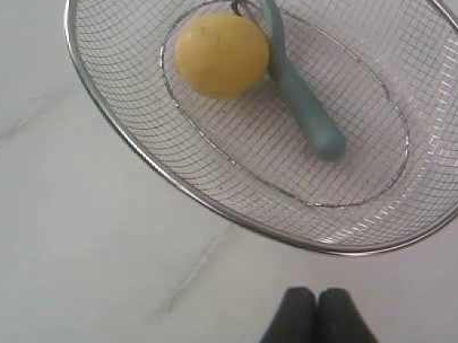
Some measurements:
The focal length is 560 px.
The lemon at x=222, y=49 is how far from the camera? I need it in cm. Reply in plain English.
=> Around 34.7 centimeters.
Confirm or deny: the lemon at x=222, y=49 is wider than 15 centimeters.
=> No.
